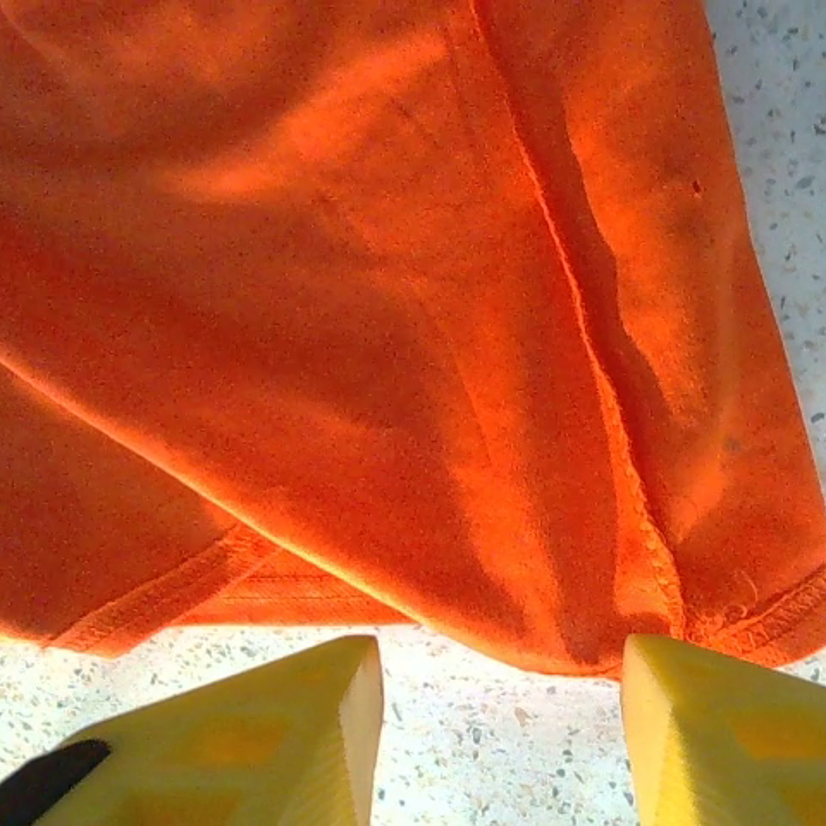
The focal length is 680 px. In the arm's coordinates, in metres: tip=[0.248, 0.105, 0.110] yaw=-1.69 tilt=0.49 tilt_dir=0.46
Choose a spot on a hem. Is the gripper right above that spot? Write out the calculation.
Hem: pixel (792, 608)
Spot straight below the gripper: (586, 544)
Error right in the image ≈ 0.048 m
Error up in the image ≈ -0.013 m
Image right, in the arm's axes = (cos(yaw), sin(yaw)) = (cos(-1.69), sin(-1.69)) = (-0.119, -0.993)
Image up, in the arm's axes = (-sin(yaw), cos(yaw)) = (0.993, -0.119)
Move = error right · image right + error up · image up = 0.048 · (-0.119, -0.993) + (-0.013) · (0.993, -0.119) = (-0.019, -0.046) m
Target = tip + move = (0.248, 0.105) + (-0.019, -0.046) = (0.229, 0.059) m
Distance to move = √((-0.019)² + (-0.046)²) = 0.050 m
Lined up (within 0.02 m)? 0.050 ≥ 0.02, so no
